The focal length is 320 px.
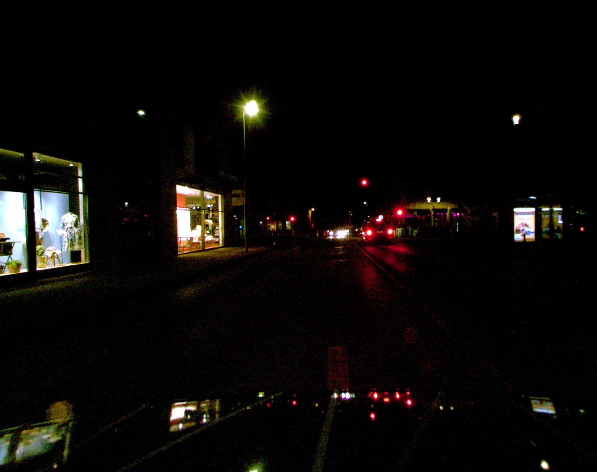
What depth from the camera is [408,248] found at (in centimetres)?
1931

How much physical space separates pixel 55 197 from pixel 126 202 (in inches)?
125

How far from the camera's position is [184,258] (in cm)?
1581

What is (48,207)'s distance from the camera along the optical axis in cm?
1089

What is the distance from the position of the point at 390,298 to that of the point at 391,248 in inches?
531

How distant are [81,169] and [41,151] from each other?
1483 millimetres

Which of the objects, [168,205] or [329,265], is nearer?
[329,265]

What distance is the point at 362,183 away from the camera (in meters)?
33.2

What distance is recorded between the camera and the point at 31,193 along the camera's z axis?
9.40m

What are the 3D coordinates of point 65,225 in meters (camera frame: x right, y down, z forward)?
(-7.05, -0.32, 10.83)

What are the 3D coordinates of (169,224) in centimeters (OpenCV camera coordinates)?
(-585, -53, 1575)

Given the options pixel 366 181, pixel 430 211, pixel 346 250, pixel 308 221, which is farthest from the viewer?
pixel 308 221

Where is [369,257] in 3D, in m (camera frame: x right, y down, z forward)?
(3.72, 1.07, 15.66)

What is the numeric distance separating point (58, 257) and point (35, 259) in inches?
19.8

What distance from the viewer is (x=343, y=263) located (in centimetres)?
1349

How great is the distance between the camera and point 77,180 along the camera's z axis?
1097 cm

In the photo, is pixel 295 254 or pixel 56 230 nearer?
pixel 56 230

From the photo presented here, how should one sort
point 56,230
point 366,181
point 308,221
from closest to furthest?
point 56,230
point 366,181
point 308,221

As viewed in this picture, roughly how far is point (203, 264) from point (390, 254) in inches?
369

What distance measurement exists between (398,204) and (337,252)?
2361cm

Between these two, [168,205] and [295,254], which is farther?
[295,254]

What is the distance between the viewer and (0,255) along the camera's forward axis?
29.4 feet

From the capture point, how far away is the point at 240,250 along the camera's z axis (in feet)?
67.6
